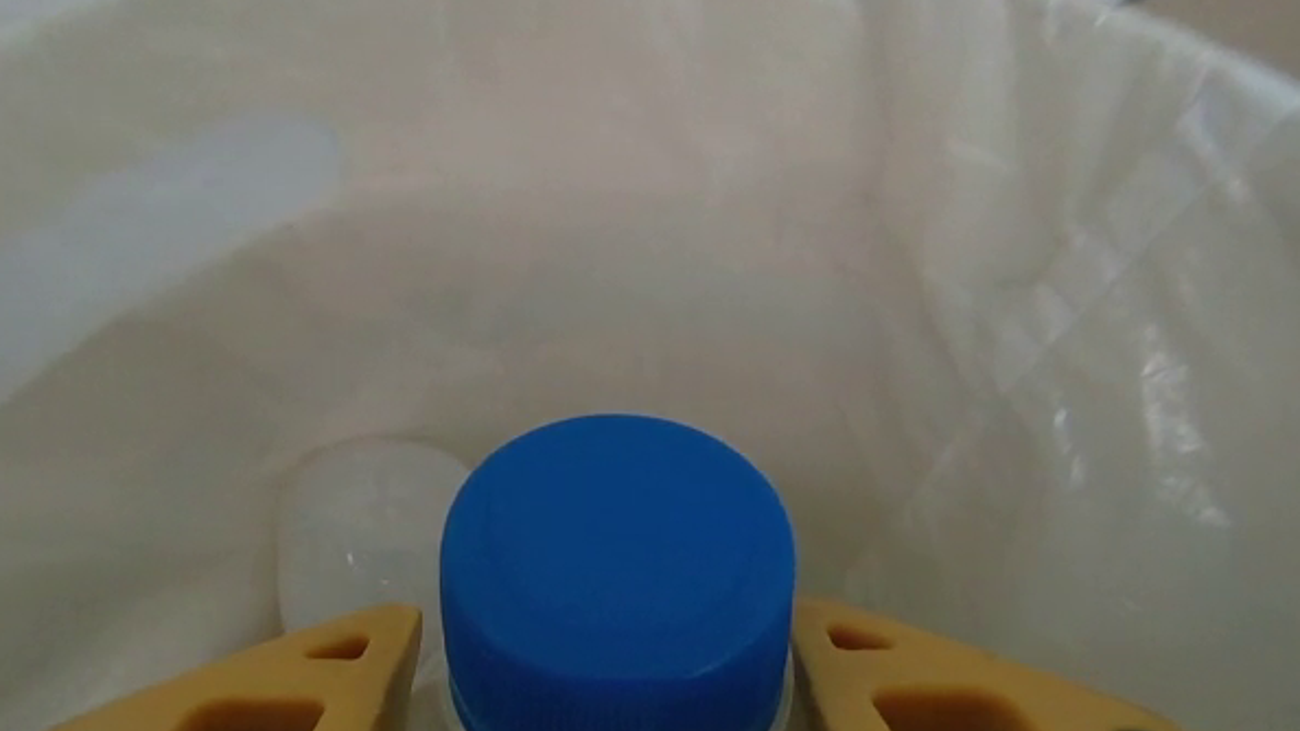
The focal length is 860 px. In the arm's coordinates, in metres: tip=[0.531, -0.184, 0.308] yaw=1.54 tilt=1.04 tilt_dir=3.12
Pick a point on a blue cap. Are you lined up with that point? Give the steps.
Blue cap: at (618, 594)
Spot straight below the gripper: (598, 636)
Error right in the image ≈ 0.002 m
Error up in the image ≈ -0.003 m
Image right, in the arm's axes = (cos(yaw), sin(yaw)) = (cos(1.54), sin(1.54)) = (0.031, 1.000)
Image up, in the arm's axes = (-sin(yaw), cos(yaw)) = (-1.000, 0.031)
Move = error right × image right + error up × image up = 0.002 × (0.031, 1.000) + (-0.003) × (-1.000, 0.031) = (0.003, 0.002) m
Target = tip + move = (0.531, -0.184) + (0.003, 0.002) = (0.534, -0.182) m
Distance to move = √(0.003² + 0.002²) = 0.004 m
Lined up (within 0.02 m)? 0.004 < 0.02, so yes
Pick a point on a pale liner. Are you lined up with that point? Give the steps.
Pale liner: at (885, 244)
Spot straight below the gripper: (598, 636)
Error right in the image ≈ 0.055 m
Error up in the image ≈ 0.081 m
Image right, in the arm's axes = (cos(yaw), sin(yaw)) = (cos(1.54), sin(1.54)) = (0.031, 1.000)
Image up, in the arm's axes = (-sin(yaw), cos(yaw)) = (-1.000, 0.031)
Move = error right × image right + error up × image up = 0.055 × (0.031, 1.000) + 0.081 × (-1.000, 0.031) = (-0.079, 0.058) m
Target = tip + move = (0.531, -0.184) + (-0.079, 0.058) = (0.452, -0.126) m
Distance to move = √((-0.079)² + 0.058²) = 0.098 m
Lined up (within 0.02 m)? 0.098 ≥ 0.02, so no
